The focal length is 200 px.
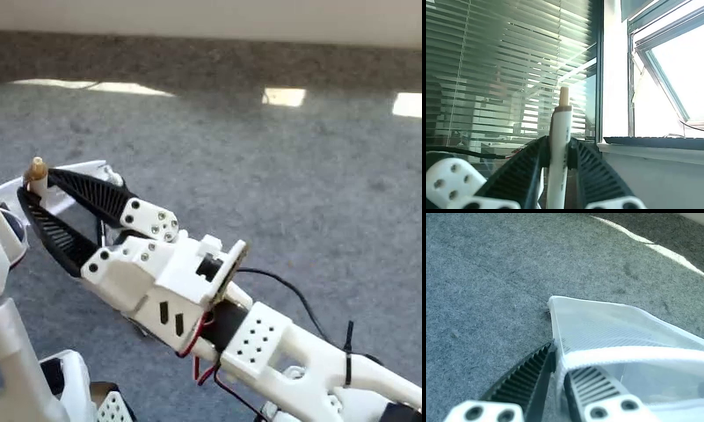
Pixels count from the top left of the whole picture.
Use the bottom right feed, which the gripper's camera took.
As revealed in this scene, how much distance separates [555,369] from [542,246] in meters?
0.283

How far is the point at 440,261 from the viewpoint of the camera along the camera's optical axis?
326 mm

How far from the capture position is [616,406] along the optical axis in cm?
7.5

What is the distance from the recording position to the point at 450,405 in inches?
9.79

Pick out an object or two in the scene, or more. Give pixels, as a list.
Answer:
- white mesh pouch [600,326]

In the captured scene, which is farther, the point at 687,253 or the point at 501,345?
the point at 687,253

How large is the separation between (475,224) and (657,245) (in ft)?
1.102

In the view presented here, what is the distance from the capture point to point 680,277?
1.118 ft

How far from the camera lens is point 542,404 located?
10.3 cm

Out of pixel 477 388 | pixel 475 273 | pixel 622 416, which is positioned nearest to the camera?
pixel 622 416

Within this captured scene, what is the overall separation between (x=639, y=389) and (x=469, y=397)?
210 mm

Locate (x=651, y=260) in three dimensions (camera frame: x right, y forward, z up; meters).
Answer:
(0.154, 0.351, 0.100)

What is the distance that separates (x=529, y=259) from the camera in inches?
13.26

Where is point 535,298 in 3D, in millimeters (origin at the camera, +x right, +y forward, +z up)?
(-46, 311, 28)

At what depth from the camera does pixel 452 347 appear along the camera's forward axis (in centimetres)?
27.7

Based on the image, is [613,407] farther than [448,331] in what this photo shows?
No

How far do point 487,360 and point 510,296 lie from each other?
10.1cm

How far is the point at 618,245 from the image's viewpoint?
36.0 centimetres
